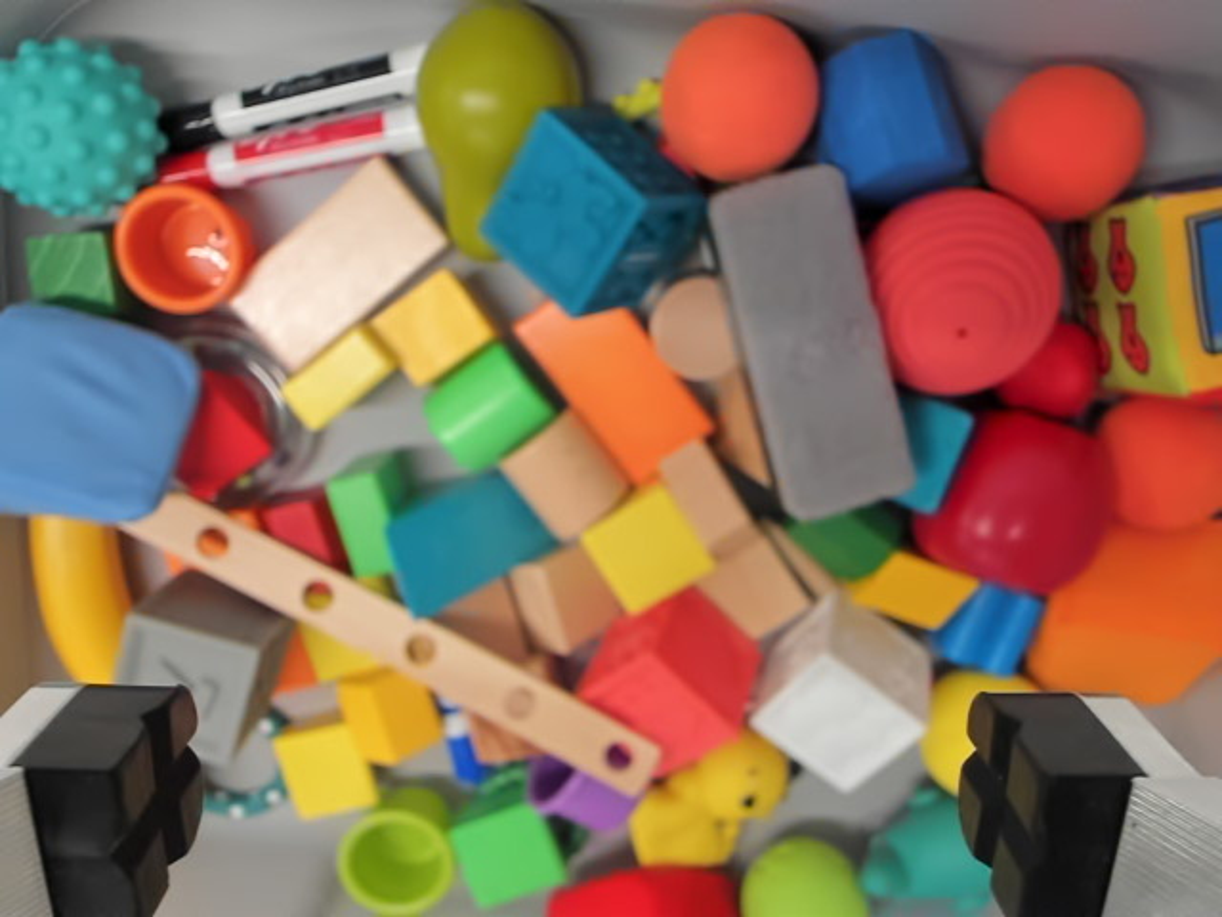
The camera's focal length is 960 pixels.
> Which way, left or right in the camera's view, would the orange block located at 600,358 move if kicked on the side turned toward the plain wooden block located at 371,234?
right
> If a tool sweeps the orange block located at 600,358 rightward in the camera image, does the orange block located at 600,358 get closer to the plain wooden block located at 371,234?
no
